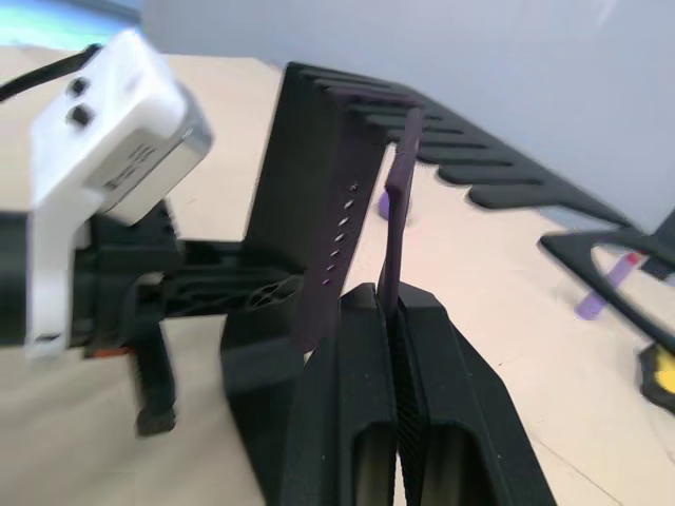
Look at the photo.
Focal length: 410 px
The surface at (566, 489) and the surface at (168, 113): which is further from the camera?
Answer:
the surface at (566, 489)
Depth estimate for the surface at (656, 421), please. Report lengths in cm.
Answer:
31.9 cm
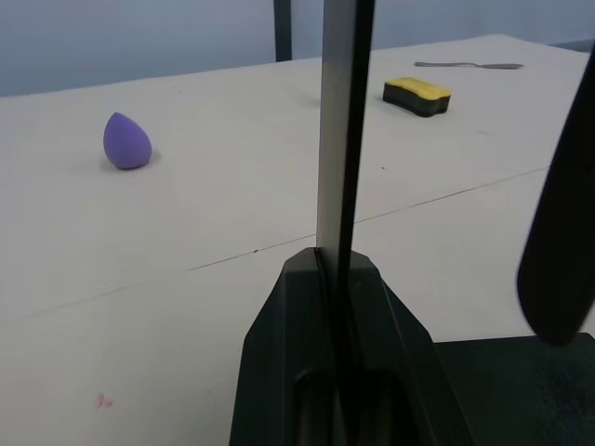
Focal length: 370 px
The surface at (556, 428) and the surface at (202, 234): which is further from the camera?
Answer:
the surface at (202, 234)
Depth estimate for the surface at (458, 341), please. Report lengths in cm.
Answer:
15.4 cm
